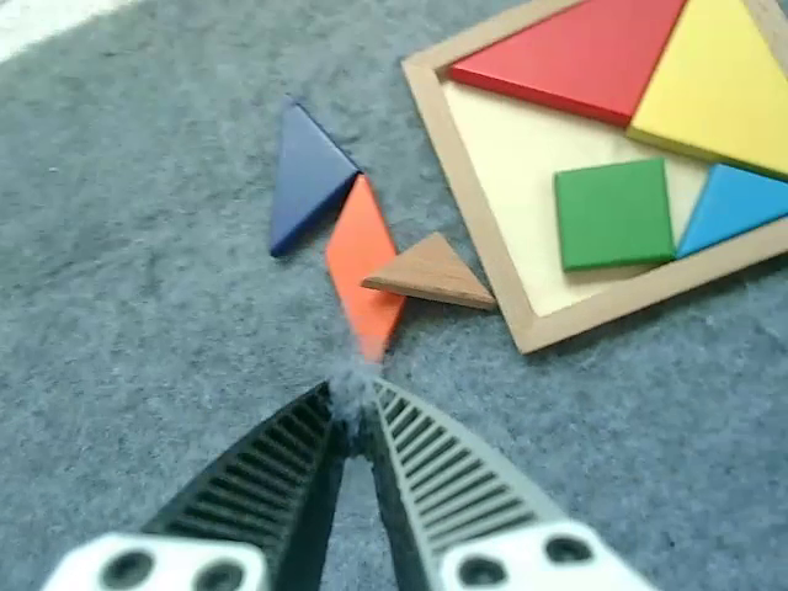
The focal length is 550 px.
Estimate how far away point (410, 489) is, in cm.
9.0
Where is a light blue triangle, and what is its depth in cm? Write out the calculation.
Pixel: (739, 203)
Edge pixels: (711, 169), (738, 234)
Size in pixels = √((738 − 711)² + (234 − 169)²) = 70 px
Real size ≈ 2.2 cm
Distance = focal length × real size / size in pixels = 550 × 2.2 / 70 = 17.3 cm
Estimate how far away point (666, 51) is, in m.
0.184
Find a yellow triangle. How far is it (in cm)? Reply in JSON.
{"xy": [720, 86], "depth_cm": 17.9}
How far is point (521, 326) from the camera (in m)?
0.184
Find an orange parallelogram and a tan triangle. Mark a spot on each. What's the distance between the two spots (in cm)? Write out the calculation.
Orange parallelogram: at (366, 259), depth ≈ 19.9 cm
Tan triangle: at (431, 275), depth ≈ 18.8 cm
Offset across the image ≈ 2.3 cm
Depth offset = 19.9 − 18.8 = 1.1 cm
Total distance = √(offset across the image² + depth offset²) = √(2.3² + 1.1²) = 2.5 cm
